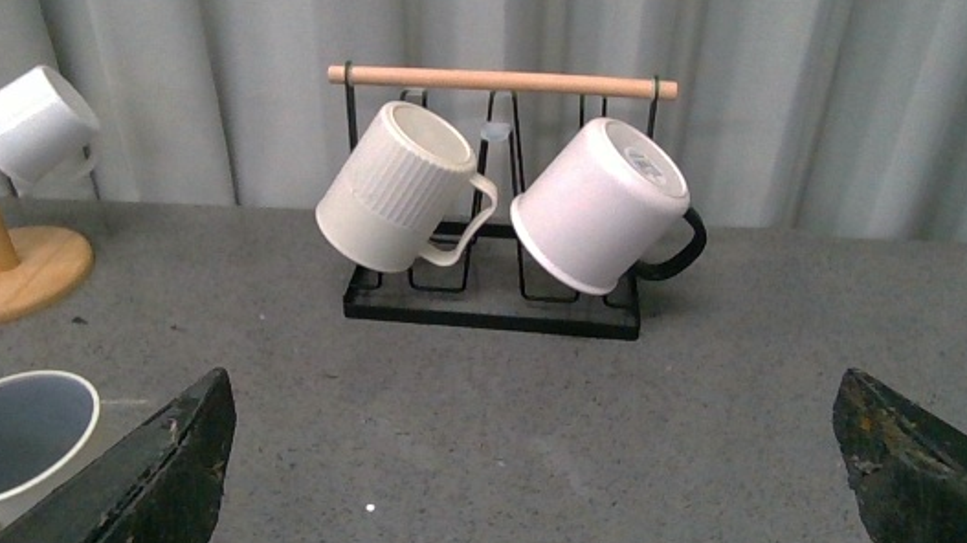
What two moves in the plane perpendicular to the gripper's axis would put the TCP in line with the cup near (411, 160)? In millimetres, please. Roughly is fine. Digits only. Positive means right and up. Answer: -40, -131
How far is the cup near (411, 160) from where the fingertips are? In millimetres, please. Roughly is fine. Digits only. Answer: 378
